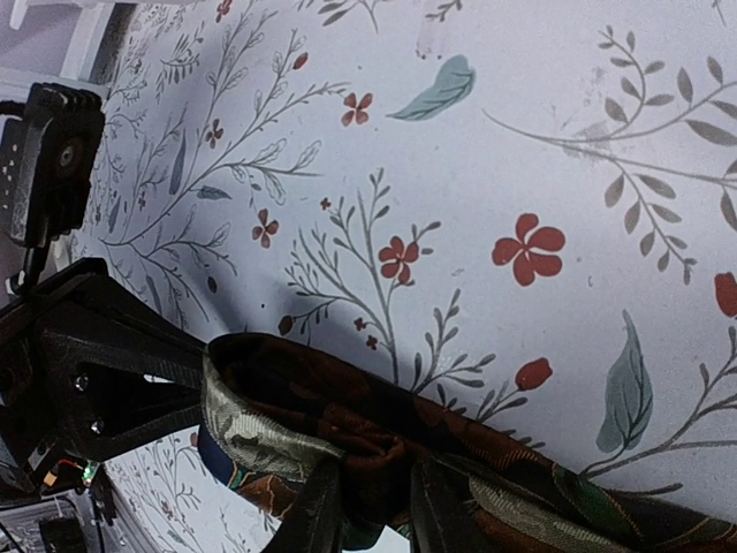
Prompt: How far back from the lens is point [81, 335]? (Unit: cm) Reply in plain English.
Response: In camera coordinates, point [81, 335] has a depth of 10.9 centimetres.

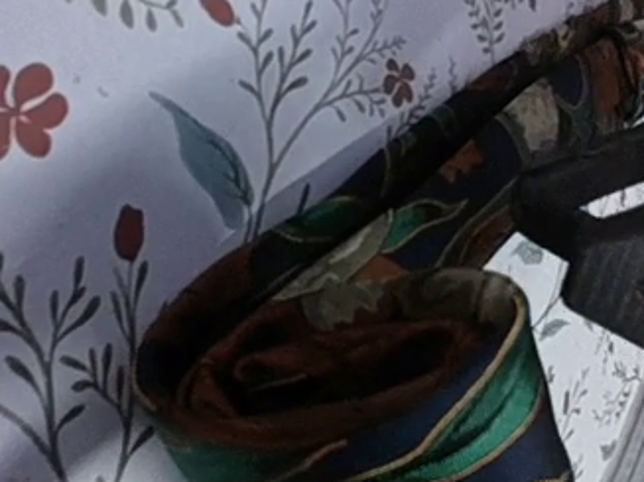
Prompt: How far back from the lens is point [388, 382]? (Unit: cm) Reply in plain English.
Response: In camera coordinates, point [388, 382] has a depth of 10.4 centimetres.

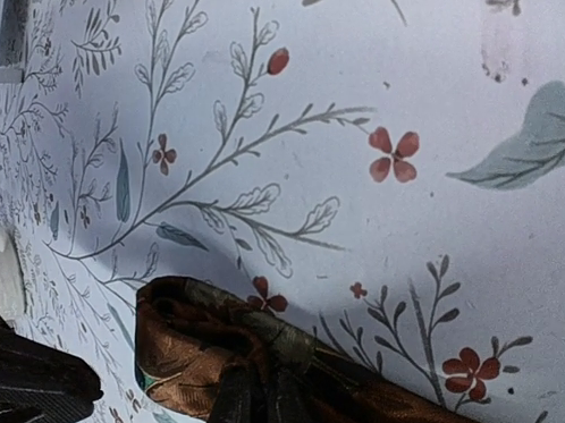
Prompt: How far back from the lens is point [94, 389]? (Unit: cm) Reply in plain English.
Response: In camera coordinates, point [94, 389] has a depth of 9.0 centimetres.

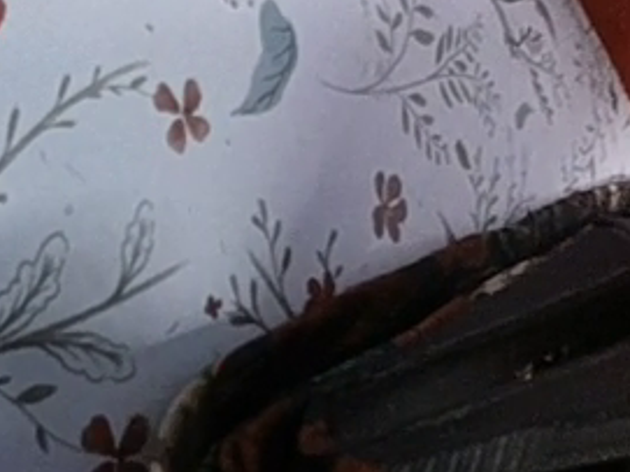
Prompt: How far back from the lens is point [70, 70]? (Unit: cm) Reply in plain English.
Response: In camera coordinates, point [70, 70] has a depth of 10.6 centimetres.

